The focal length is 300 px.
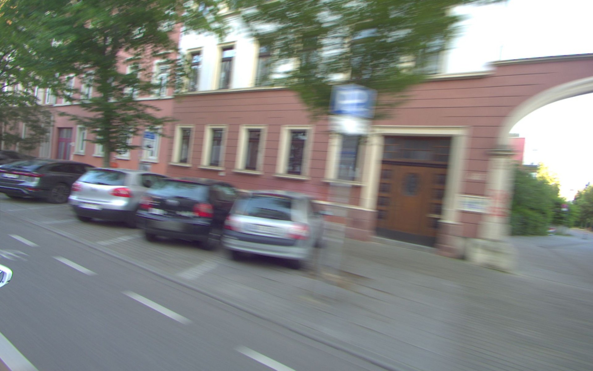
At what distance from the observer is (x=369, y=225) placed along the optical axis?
32.8 ft

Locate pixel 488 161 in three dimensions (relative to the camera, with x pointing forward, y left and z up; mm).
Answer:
(8442, -5288, 869)

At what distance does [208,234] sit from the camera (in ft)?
20.4

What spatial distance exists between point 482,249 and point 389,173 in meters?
3.41

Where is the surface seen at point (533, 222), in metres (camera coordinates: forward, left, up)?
(23.43, -18.09, -2.09)

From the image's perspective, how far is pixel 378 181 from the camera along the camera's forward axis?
33.7 ft

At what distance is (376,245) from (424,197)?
6.81ft

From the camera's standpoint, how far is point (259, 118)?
12.6 m

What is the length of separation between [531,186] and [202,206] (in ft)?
71.8

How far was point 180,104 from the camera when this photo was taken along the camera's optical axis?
42.9 ft

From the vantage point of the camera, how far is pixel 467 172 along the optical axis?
8.69 m

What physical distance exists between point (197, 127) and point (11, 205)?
24.0 feet

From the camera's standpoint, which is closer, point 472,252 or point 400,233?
point 472,252

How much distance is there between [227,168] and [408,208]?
772 cm

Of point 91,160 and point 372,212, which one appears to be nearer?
point 372,212

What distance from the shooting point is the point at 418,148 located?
9.64 m

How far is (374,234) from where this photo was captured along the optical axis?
33.4 feet

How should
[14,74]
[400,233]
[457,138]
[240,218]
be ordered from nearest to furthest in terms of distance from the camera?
[240,218]
[457,138]
[400,233]
[14,74]

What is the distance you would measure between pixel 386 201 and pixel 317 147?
310 centimetres

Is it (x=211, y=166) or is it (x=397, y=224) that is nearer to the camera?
(x=397, y=224)

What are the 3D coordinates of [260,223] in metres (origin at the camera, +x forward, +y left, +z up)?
(5.55, 0.67, -0.52)

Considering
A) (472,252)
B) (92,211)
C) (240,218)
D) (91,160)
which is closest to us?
(240,218)

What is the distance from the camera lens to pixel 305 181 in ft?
37.2
